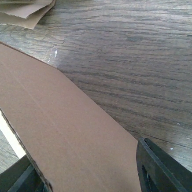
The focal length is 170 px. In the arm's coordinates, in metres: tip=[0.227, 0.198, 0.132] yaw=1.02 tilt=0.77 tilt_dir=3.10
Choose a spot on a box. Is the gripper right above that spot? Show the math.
Box: at (51, 121)
Going straight down, the gripper lands at: (141, 135)
Offset right in the picture ~ -0.025 m
Offset up in the picture ~ 0.014 m
Picture right, in the arm's axes = (cos(yaw), sin(yaw)) = (cos(1.02), sin(1.02)) = (0.523, 0.852)
Picture up, in the arm's axes = (-sin(yaw), cos(yaw)) = (-0.852, 0.523)
Move = offset right * picture right + offset up * picture up = -0.025 * (0.523, 0.852) + 0.014 * (-0.852, 0.523) = (-0.025, -0.014) m
New position = tip + move = (0.227, 0.198) + (-0.025, -0.014) = (0.202, 0.184) m
Distance to move = sqrt((-0.025)**2 + (-0.014)**2) = 0.029 m
Lined up (within 0.02 m)? 0.029 >= 0.02, so no
